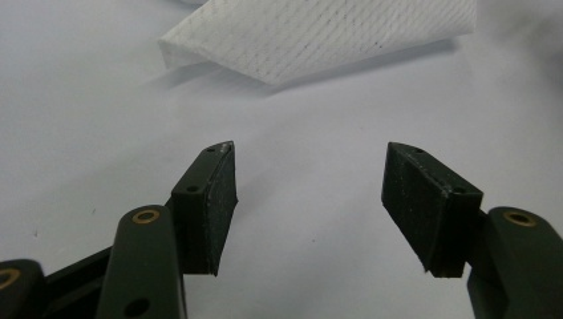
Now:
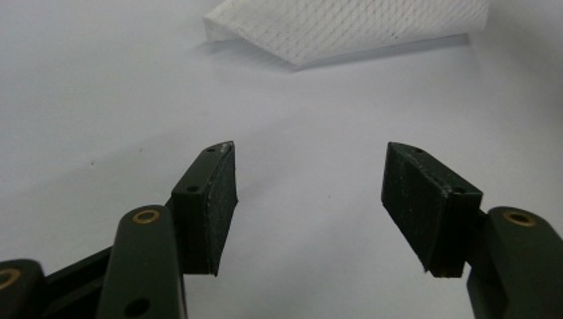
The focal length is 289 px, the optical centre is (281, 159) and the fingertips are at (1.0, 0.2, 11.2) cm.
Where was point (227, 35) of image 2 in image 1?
[188, 58]
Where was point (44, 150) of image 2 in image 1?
out of view
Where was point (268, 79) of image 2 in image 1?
[240, 105]
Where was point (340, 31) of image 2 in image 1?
[316, 43]
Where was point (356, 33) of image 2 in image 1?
[335, 45]
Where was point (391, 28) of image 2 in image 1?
[373, 37]
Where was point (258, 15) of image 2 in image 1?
[220, 31]
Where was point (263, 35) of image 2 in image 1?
[228, 53]
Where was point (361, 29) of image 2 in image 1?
[340, 40]
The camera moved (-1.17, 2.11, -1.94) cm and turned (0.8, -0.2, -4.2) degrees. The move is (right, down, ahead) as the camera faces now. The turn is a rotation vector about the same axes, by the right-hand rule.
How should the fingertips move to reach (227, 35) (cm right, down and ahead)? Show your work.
Match in image 1: (188, 58)
Lens distortion: small
Corrected for the turn = (188, 58) rotated by (-0.8, 0.2, 4.2) degrees = (197, 56)
Disparity in x = 197 − 227 = -30 px
Pixels from centre = 197 − 281 = -84 px
Depth = (focal length × move right − pixels from centre × move ahead) ÷ disparity = (289 × (-1.17) − (-84) × (-1.94)) ÷ (-30) = (-338.13 − 162.96) ÷ (-30) = -501.09 ÷ (-30) = 16.7 cm
Right of the camera = (x − centre x) × depth ÷ focal length = (227 − 281) × 16.7 ÷ 289 = -3.1 cm
Down from the camera = (y − centre y) × depth ÷ focal length = (35 − 159) × 16.7 ÷ 289 = -7.2 cm
From the fingertips = (right, down, depth) − fingertips = (-3.1, -7.2, 16.7) − (1.0, 0.2, 11.2) = (-4.1, -7.4, 5.5) cm
Between the fingers? no
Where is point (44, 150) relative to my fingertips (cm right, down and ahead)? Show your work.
Match in image 1: out of view, so can't triangulate
Depth ≈ 12.4 cm
Right of the camera = (x − centre x) × depth ÷ focal length = (44 − 281) × 12.4 ÷ 289 = -10.2 cm
Down from the camera = (y − centre y) × depth ÷ focal length = (150 − 159) × 12.4 ÷ 289 = -0.4 cm
From the fingertips = (right, down, depth) − fingertips = (-10.2, -0.4, 12.4) − (1.0, 0.2, 11.2) = (-11.2, -0.6, 1.2) cm
Between the fingers? no
